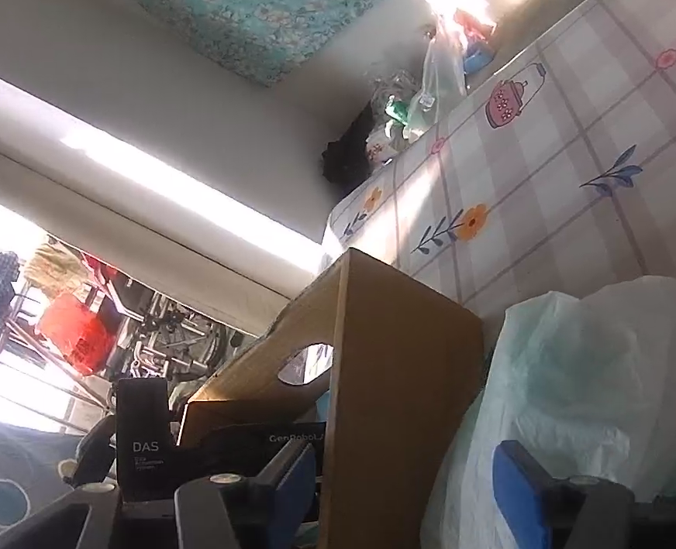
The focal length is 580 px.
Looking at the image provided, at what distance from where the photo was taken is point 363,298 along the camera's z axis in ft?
1.193

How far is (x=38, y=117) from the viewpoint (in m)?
1.719

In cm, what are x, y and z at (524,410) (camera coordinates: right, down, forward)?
(7.3, 5.3, 21.3)

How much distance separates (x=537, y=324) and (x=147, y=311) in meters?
2.251

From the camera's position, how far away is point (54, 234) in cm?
189.1

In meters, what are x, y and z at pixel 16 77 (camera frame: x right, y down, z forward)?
(-1.087, -0.676, 1.644)

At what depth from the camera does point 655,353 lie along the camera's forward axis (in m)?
0.191

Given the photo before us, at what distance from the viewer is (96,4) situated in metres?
1.980

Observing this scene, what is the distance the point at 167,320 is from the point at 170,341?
105 millimetres

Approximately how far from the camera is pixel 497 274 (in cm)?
45.2

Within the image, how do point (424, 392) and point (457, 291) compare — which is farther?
point (457, 291)

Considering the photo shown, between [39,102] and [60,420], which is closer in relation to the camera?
[39,102]

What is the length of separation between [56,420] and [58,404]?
0.096 meters

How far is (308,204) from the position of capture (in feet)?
6.991

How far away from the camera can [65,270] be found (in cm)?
290.3

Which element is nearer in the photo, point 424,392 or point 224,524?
point 224,524

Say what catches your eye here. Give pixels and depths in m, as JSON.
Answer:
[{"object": "white plastic bag", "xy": [586, 419], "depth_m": 0.194}, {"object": "box", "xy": [383, 403], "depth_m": 0.323}]

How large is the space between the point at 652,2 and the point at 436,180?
29.4 centimetres
